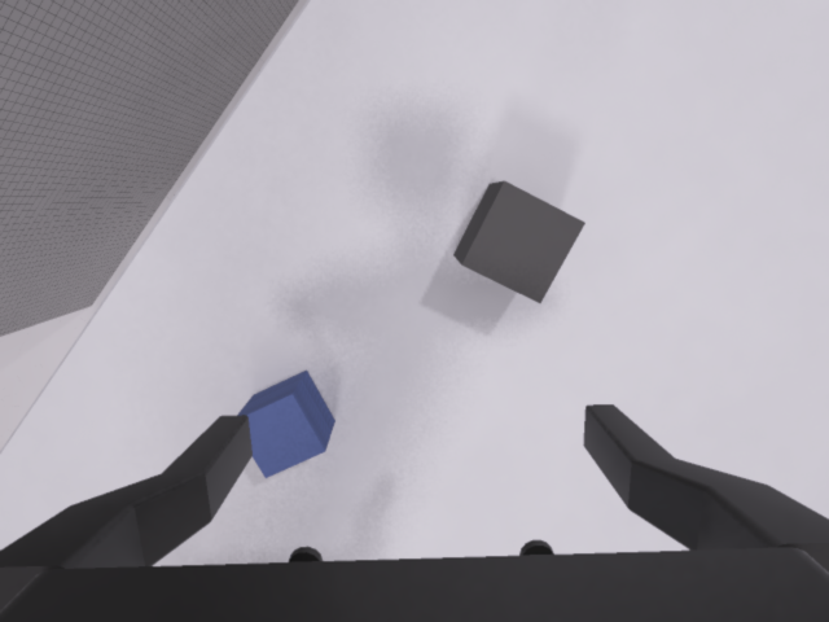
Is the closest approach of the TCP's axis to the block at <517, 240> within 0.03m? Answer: No.
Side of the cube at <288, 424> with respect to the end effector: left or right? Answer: Left.
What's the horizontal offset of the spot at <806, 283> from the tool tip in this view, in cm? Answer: Right by 22.9cm.
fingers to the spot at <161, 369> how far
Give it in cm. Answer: 21.2cm.
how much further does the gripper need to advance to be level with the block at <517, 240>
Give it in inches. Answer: 4.0in.
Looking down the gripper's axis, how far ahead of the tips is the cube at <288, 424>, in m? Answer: 0.109m.
